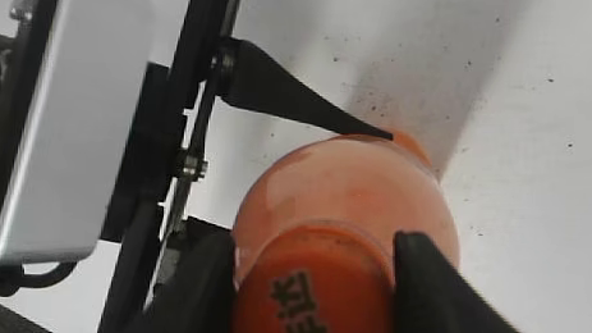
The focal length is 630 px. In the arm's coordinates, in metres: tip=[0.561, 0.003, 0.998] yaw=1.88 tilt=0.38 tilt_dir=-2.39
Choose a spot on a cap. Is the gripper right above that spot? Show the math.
Cap: at (308, 328)
Where the gripper would land: (316, 282)
Offset right in the image ≈ 0.001 m
Offset up in the image ≈ -0.004 m
Image right, in the arm's axes = (cos(yaw), sin(yaw)) = (cos(1.88), sin(1.88)) = (-0.304, 0.953)
Image up, in the arm's axes = (-sin(yaw), cos(yaw)) = (-0.953, -0.304)
Move = offset right · image right + offset up · image up = 0.001 · (-0.304, 0.953) + (-0.004) · (-0.953, -0.304) = (0.004, 0.002) m
Target = tip + move = (0.561, 0.003) + (0.004, 0.002) = (0.565, 0.005) m
Distance to move = √(0.004² + 0.002²) = 0.004 m
Lined up (within 0.02 m)? 0.004 < 0.02, so yes
